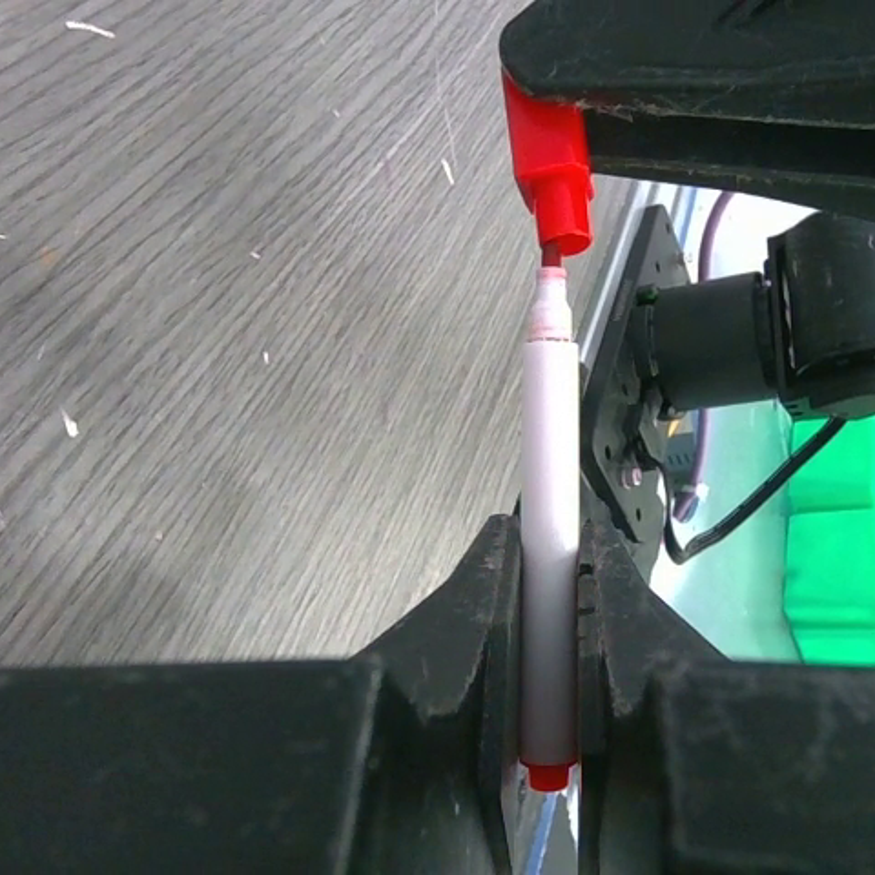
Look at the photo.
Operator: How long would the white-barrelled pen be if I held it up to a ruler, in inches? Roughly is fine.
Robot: 3 in
